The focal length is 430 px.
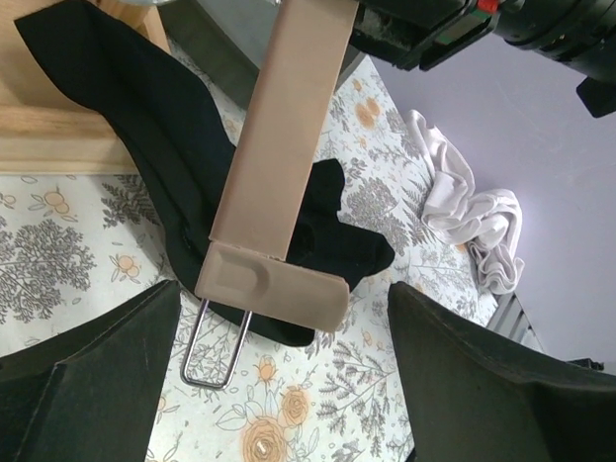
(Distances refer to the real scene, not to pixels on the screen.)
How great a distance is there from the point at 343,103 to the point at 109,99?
370 millimetres

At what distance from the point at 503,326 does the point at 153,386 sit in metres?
0.65

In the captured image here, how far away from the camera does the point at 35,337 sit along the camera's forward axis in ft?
0.75

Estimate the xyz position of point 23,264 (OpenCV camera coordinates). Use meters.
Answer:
(-0.164, 0.019, 0.236)

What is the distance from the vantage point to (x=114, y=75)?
0.26m

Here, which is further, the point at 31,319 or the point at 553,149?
the point at 553,149

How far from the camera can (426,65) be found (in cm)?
19.9

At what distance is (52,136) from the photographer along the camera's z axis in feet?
0.74

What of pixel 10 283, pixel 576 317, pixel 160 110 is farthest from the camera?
pixel 576 317

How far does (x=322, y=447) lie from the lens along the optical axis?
1.112 feet

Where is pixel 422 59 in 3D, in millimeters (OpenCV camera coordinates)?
(52, -78, 197)

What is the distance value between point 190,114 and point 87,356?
0.734 feet

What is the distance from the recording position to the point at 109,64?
0.26 metres

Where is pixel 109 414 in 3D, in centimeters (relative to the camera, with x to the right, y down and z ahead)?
(-4.3, 4.0, 8.9)

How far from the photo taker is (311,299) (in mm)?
155

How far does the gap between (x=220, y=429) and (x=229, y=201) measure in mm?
199

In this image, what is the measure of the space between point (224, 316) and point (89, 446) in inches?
9.00

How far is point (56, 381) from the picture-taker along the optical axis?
0.07 metres

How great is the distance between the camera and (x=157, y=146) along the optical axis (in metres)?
0.26

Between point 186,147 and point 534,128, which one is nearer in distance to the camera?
point 186,147

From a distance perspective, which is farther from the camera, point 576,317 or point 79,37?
point 576,317

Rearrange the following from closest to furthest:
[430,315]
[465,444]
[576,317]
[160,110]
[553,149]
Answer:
[465,444], [430,315], [160,110], [553,149], [576,317]

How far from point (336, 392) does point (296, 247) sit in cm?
13.5
